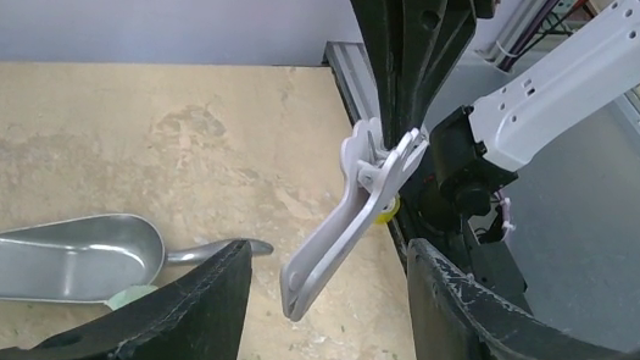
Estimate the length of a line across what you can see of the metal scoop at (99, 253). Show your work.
Actual size ≈ 7.5 cm
Edges: (99, 215), (99, 303)
Size in the image = 303 − 215 = 88 px
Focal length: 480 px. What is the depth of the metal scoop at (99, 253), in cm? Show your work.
Depth = focal length × actual size ÷ size in the image = 480 × 7.5 ÷ 88 = 40.9 cm
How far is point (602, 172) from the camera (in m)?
0.723
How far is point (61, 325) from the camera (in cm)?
39.0
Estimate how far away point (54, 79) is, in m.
0.524
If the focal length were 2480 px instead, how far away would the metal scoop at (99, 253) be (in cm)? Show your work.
Depth = focal length × actual size ÷ size in the image = 2480 × 7.5 ÷ 88 = 211.4 cm
